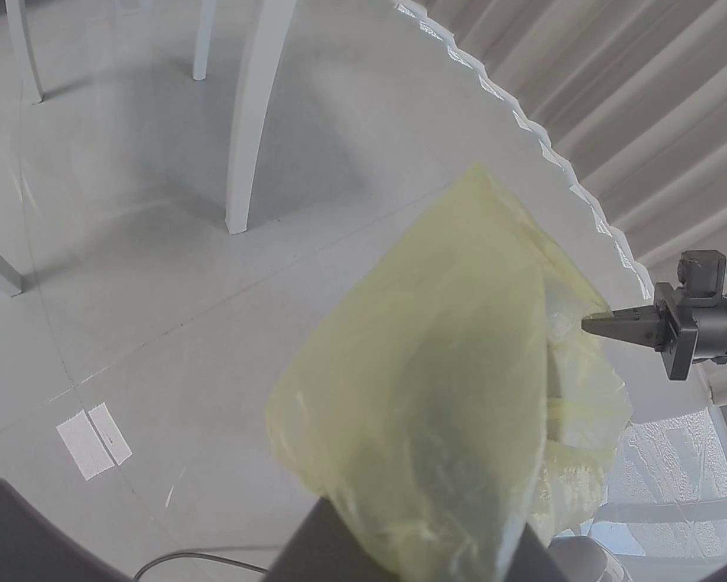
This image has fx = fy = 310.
> Between the spot at pixel (198, 469) and the spot at pixel (406, 93), how far is it?
[A] 96.6 cm [B] 143.0 cm
[A]
> Distance to the spot at pixel (435, 20) exceeds distance to the spot at pixel (152, 264) by how much?
[A] 68.0 cm [B] 33.0 cm [C] 16.0 cm [D] 7.8 cm
[A]
> How much further away from here is the spot at pixel (343, 197) than the spot at pixel (201, 450)?
[A] 97.9 cm [B] 45.4 cm [C] 21.1 cm
[C]
> Estimate the distance between the camera and the spot at pixel (406, 93).
[A] 77.5 cm [B] 116.7 cm
[A]
> How much deeper does the spot at pixel (600, 25) sit in the image than the spot at pixel (198, 469)?
[A] 17.7 cm [B] 55.4 cm [C] 31.3 cm
[C]
> distance from the spot at pixel (343, 197) to the spot at pixel (152, 264)?
[A] 48.5 cm [B] 33.4 cm
[B]
